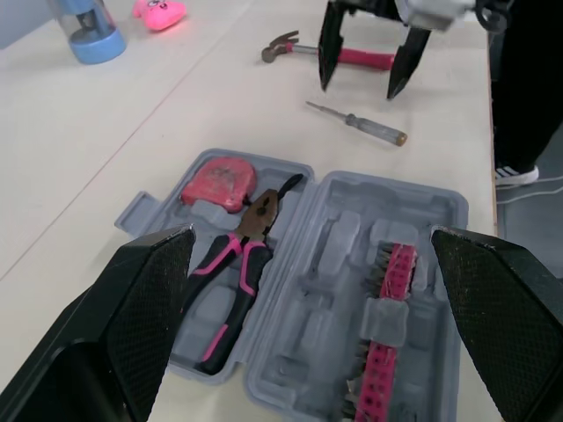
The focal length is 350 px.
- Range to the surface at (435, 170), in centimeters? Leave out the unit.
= 33.1
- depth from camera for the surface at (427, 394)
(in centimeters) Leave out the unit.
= 20.8
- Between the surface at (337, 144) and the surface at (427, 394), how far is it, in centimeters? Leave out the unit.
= 24.1
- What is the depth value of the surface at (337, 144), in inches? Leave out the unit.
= 14.3
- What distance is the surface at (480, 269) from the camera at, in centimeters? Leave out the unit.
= 7.9
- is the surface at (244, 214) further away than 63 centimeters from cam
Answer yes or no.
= no
